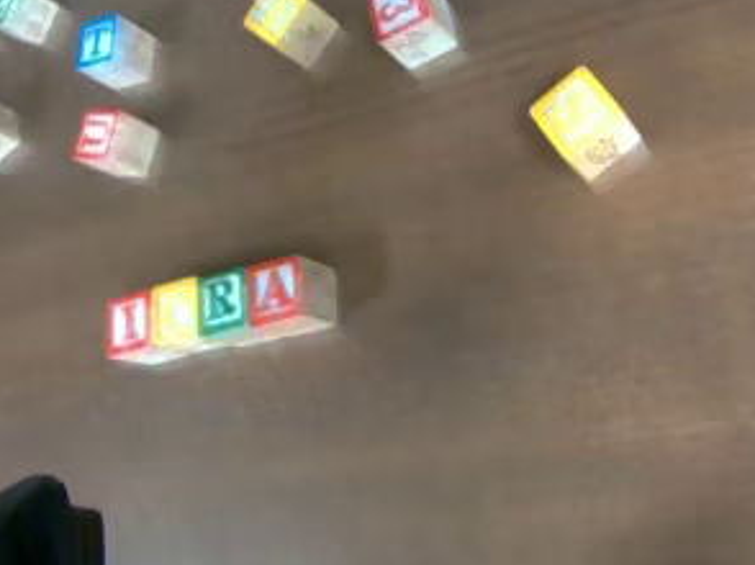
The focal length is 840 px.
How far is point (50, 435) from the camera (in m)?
0.47
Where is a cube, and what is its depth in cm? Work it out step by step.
Pixel: (116, 145)
Edge pixels: (108, 173), (127, 115)
Span in the image = sqrt((127 - 108)^2 + (173 - 115)^2) = 61 px
Actual span: about 3.5 cm
Depth = focal length * actual span / span in the image = 840 * 3.5 / 61 = 48.2 cm
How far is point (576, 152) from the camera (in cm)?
34.3
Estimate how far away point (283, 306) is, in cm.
38.2
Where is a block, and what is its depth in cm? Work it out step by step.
Pixel: (584, 124)
Edge pixels: (554, 85), (614, 162)
Span in the image = sqrt((614 - 554)^2 + (162 - 85)^2) = 98 px
Actual span: about 4.1 cm
Depth = focal length * actual span / span in the image = 840 * 4.1 / 98 = 35.1 cm
